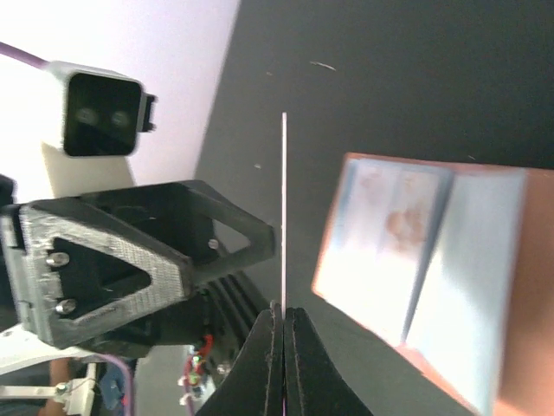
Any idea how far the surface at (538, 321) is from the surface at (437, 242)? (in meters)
Roughly 0.054 meters in a straight line.
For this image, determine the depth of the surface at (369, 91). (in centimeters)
It's 24.3 centimeters away.
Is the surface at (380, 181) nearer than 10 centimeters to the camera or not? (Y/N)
N
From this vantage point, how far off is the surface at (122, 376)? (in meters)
The camera is 0.752 meters from the surface at (122, 376).
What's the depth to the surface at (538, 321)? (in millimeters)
120 millimeters or so.
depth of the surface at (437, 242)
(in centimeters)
About 16.7 centimeters.
